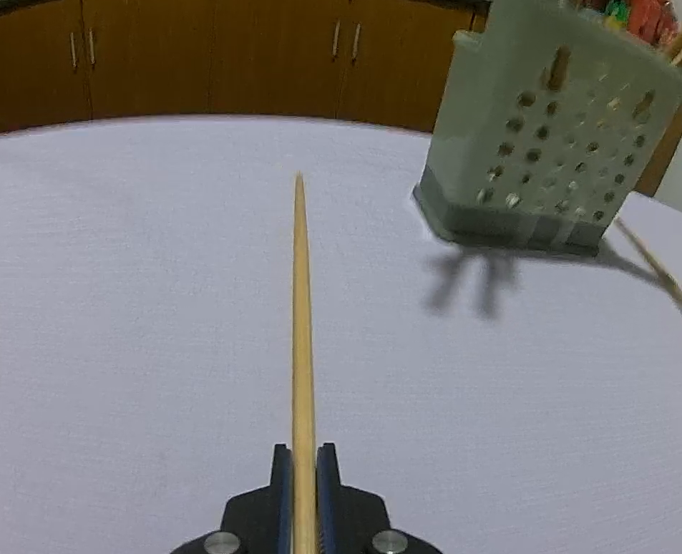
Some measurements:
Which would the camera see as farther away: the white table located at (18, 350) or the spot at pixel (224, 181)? The spot at pixel (224, 181).
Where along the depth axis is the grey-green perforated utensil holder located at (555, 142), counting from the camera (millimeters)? 207 mm.
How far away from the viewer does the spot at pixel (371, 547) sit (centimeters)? 7.1 cm.
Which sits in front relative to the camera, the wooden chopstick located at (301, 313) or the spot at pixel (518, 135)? The wooden chopstick located at (301, 313).
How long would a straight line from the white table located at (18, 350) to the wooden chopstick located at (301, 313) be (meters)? 0.119 m.
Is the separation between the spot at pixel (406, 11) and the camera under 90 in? Yes.
